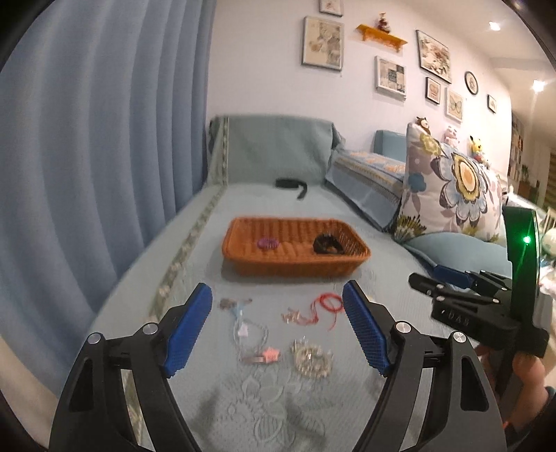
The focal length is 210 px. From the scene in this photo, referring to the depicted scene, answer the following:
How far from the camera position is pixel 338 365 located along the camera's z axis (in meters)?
0.241

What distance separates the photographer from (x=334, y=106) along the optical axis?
4.362ft

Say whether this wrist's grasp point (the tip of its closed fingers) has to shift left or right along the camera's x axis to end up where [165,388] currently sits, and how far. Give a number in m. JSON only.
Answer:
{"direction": "left", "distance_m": 0.034}

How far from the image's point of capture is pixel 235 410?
180 mm

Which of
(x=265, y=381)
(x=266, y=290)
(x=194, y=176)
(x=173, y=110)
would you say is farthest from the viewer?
(x=194, y=176)

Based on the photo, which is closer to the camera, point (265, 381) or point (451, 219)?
point (265, 381)

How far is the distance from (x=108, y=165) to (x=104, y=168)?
0.013 meters

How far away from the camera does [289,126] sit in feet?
4.066

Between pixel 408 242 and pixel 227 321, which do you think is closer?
pixel 227 321

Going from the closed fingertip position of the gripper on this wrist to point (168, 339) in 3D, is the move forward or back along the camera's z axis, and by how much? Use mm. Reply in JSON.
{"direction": "back", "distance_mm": 64}

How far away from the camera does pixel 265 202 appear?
90.3cm

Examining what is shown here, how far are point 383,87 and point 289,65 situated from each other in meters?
0.744

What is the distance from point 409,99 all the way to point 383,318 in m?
1.988

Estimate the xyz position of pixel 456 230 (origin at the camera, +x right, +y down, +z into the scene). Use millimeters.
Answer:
(585, 3, 521)

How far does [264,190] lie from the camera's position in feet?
3.635

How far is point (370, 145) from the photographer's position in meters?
1.471

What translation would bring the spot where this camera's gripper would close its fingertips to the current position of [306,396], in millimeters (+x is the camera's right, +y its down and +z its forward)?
(35, 169, 71)

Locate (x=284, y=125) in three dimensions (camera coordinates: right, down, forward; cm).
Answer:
(4.3, -65.9, 123.6)

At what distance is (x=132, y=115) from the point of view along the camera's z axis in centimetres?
48.4

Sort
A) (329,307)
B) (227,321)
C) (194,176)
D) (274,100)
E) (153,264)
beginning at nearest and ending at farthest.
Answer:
(227,321)
(329,307)
(153,264)
(194,176)
(274,100)

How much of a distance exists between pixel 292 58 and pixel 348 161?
0.883m

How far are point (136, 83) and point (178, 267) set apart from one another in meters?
0.588

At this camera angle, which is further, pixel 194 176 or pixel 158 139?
pixel 194 176

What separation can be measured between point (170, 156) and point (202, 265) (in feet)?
1.858

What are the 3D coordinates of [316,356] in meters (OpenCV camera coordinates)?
(0.053, 0.176, 0.257)

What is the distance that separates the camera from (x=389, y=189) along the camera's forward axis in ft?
2.324

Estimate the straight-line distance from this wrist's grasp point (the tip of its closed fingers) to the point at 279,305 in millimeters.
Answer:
239
